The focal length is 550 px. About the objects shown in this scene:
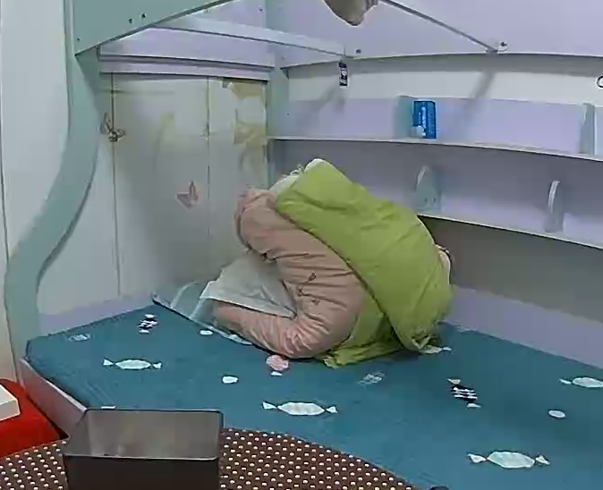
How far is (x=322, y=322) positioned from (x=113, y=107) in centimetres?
99.2

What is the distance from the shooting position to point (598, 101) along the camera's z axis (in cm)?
149.0

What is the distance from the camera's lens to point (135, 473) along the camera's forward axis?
1.443 ft

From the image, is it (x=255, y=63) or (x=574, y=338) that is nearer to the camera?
(x=574, y=338)

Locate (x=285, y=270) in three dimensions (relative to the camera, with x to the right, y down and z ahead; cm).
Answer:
(-4.5, 7.3, 160.0)

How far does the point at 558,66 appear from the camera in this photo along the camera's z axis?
1566 millimetres

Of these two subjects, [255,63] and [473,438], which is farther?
[255,63]

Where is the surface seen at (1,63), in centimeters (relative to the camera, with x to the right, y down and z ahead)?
(-86.9, -59.3, 144.1)

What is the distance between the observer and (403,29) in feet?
6.130

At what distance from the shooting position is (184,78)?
1.958m

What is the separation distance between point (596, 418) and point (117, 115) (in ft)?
5.612

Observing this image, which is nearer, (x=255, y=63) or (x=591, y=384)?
(x=591, y=384)

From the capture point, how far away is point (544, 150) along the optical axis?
1510mm

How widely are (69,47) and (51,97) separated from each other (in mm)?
174

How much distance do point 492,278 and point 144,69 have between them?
1365mm

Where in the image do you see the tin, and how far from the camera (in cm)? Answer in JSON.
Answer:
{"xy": [142, 463], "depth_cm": 43.8}

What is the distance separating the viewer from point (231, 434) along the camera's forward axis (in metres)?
0.618

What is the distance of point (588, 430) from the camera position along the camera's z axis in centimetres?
116.8
